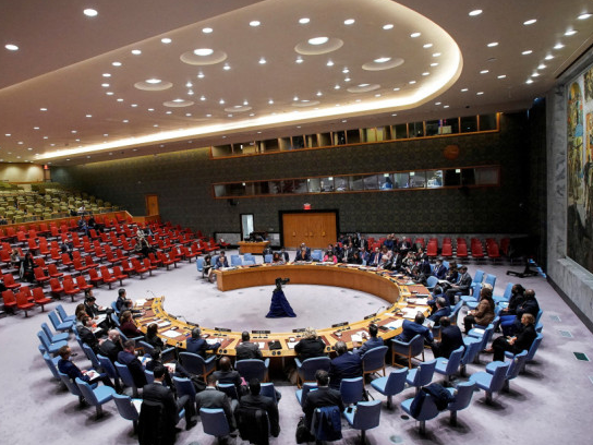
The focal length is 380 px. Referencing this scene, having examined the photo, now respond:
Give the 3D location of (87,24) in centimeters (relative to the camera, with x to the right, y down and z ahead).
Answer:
(-264, -250, 455)

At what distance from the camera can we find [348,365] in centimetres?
527

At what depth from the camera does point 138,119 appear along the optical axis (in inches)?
505

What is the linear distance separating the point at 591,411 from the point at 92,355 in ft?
24.4

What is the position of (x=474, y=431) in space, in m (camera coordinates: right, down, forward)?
(2.21, 2.63, 5.17)

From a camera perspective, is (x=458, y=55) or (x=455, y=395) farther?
(x=458, y=55)

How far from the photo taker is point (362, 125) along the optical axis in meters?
16.4

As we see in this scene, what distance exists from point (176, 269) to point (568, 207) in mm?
13296

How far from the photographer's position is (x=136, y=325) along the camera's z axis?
299 inches

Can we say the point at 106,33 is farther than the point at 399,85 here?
No

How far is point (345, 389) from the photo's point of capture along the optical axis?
514cm

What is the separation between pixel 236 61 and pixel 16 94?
5528 millimetres

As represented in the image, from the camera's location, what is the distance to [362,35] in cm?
709

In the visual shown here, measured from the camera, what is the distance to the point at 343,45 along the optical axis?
7.52 meters

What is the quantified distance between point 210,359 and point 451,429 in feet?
11.5

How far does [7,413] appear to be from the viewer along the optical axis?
556cm

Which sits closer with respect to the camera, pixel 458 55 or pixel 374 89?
pixel 458 55

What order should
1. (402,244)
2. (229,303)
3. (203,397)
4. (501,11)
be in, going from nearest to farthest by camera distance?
(203,397), (501,11), (229,303), (402,244)

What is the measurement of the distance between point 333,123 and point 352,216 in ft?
16.1

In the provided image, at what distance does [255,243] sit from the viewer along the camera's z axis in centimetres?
1853

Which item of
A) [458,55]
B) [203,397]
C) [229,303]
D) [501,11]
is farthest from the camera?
[229,303]

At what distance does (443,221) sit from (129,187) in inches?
711

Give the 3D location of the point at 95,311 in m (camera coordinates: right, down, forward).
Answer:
(-4.78, 2.11, 8.61)
